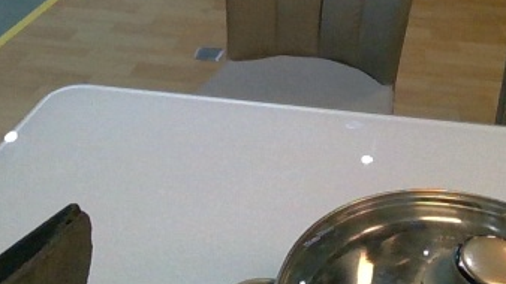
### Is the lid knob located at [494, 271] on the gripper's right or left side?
right

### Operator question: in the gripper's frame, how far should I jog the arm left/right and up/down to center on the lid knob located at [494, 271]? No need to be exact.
right 10 centimeters, then down 16 centimeters

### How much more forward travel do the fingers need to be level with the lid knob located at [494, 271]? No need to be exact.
approx. 15 centimeters

